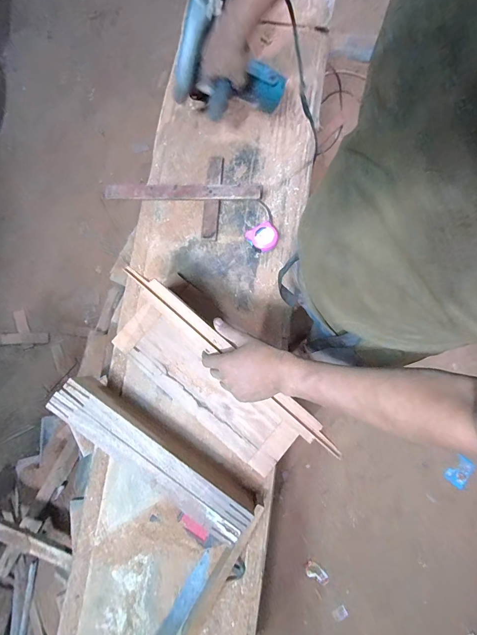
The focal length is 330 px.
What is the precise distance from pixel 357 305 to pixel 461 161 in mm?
203

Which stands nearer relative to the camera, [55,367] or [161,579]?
[161,579]

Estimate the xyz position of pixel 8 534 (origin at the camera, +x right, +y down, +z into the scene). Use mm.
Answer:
(-643, 607, 909)

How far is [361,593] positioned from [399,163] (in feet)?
5.558

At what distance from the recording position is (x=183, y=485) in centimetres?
64.1

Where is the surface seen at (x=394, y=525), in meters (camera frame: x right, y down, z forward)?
(0.658, 0.876, 1.374)

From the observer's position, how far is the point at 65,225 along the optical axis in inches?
70.92

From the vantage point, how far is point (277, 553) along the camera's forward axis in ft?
3.964

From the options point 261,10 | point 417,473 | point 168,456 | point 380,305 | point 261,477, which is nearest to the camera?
point 380,305

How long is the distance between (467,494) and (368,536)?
1.422 feet

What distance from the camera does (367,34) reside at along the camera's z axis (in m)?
1.625

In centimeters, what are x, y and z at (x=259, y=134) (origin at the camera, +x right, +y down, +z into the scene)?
(5.4, -47.1, 83.7)

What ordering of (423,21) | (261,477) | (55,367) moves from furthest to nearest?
1. (55,367)
2. (261,477)
3. (423,21)

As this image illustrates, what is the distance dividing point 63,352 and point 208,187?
1395 millimetres

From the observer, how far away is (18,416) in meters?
1.639

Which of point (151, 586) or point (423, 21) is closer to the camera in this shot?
point (423, 21)

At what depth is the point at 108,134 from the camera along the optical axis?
1927mm

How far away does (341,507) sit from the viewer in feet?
4.510

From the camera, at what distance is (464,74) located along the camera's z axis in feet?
0.571

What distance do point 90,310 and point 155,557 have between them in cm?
128.5

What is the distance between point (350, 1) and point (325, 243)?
6.256 ft

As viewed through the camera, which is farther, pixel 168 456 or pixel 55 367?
pixel 55 367

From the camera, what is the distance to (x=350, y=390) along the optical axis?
0.400m
